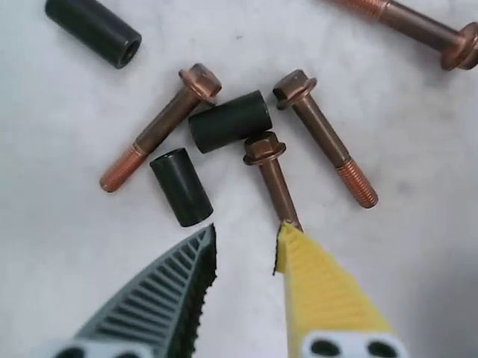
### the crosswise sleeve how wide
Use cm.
1.8 cm.

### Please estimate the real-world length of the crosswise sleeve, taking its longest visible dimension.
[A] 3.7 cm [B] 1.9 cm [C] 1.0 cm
A

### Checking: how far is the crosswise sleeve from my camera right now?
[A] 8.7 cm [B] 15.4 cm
B

